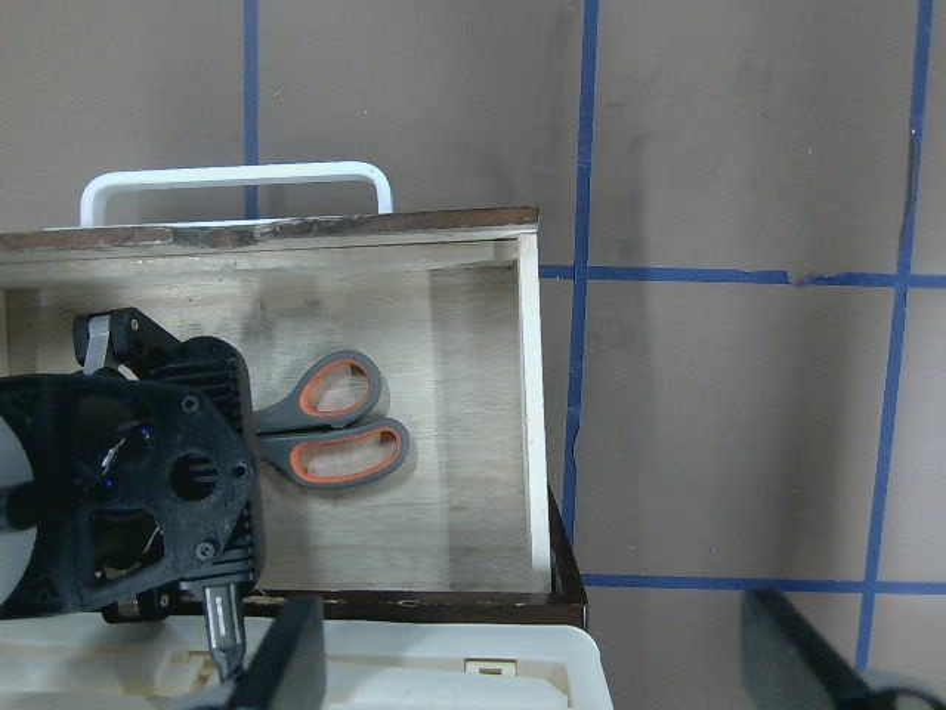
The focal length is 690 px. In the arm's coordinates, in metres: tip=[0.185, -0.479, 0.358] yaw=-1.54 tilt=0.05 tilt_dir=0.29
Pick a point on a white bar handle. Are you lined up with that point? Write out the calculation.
White bar handle: at (343, 170)
Spot straight below the gripper: (503, 428)
Offset right in the picture: about -0.085 m
Offset up in the picture: about 0.147 m
Picture right, in the arm's axes = (cos(yaw), sin(yaw)) = (cos(-1.54), sin(-1.54)) = (0.031, -1.000)
Picture up, in the arm's axes = (-sin(yaw), cos(yaw)) = (1.000, 0.031)
Move = offset right * picture right + offset up * picture up = -0.085 * (0.031, -1.000) + 0.147 * (1.000, 0.031) = (0.144, 0.090) m
Target = tip + move = (0.185, -0.479) + (0.144, 0.090) = (0.329, -0.389) m
Length of the move = sqrt(0.144^2 + 0.090^2) = 0.170 m
Lined up (within 0.02 m)? 0.170 >= 0.02, so no
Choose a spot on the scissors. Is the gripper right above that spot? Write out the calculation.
Scissors: at (314, 435)
Spot straight below the gripper: (503, 428)
Offset right in the picture: about -0.108 m
Offset up in the picture: about 0.000 m
Picture right, in the arm's axes = (cos(yaw), sin(yaw)) = (cos(-1.54), sin(-1.54)) = (0.031, -1.000)
Picture up, in the arm's axes = (-sin(yaw), cos(yaw)) = (1.000, 0.031)
Move = offset right * picture right + offset up * picture up = -0.108 * (0.031, -1.000) + 0.000 * (1.000, 0.031) = (-0.003, 0.108) m
Target = tip + move = (0.185, -0.479) + (-0.003, 0.108) = (0.182, -0.371) m
Length of the move = sqrt((-0.003)^2 + 0.108^2) = 0.108 m
Lined up (within 0.02 m)? 0.108 >= 0.02, so no
